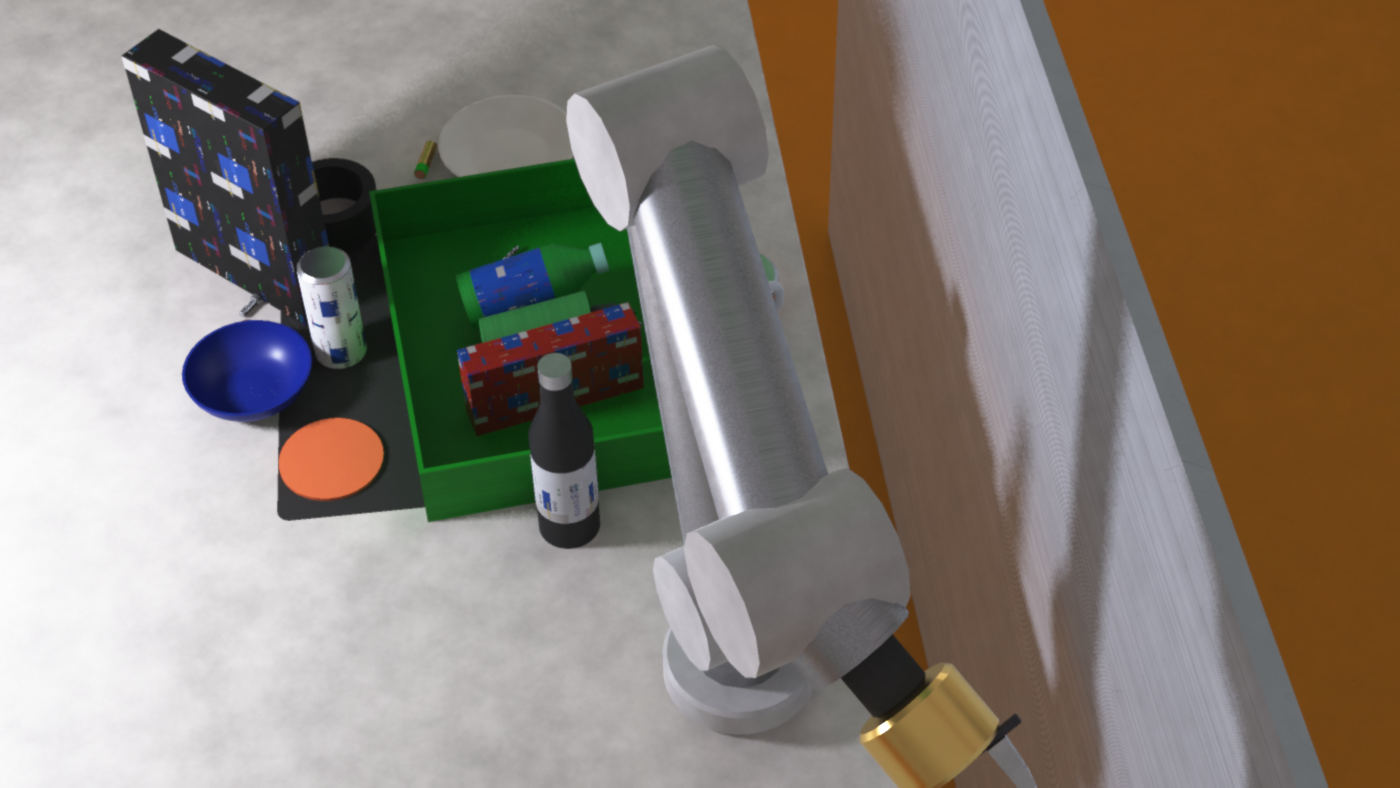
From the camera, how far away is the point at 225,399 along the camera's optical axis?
218.5 centimetres

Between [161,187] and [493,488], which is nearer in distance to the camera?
[493,488]

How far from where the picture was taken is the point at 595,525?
6.748 feet

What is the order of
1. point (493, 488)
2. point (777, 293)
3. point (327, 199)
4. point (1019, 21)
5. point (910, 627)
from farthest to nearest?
point (910, 627) → point (327, 199) → point (777, 293) → point (493, 488) → point (1019, 21)

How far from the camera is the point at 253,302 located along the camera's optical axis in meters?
2.269

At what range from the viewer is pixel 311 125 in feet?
8.097

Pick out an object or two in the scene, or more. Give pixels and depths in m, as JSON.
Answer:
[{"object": "battery", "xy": [425, 159], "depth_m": 2.407}, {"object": "bottle", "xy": [528, 279], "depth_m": 2.189}]

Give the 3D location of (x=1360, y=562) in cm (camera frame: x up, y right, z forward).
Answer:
(-22.2, 87.1, 281.4)

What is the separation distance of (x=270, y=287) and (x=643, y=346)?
400 mm

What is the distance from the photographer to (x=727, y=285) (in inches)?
59.30

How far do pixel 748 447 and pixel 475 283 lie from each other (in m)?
0.798

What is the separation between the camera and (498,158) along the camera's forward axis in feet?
7.942

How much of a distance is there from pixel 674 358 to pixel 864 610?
23.6cm

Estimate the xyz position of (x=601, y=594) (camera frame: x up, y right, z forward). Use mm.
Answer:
(-190, -93, 2022)

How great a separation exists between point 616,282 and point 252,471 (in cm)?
43.8

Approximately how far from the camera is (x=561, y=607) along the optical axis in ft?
6.605

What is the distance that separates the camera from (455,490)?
205.5 centimetres

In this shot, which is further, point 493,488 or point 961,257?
point 961,257
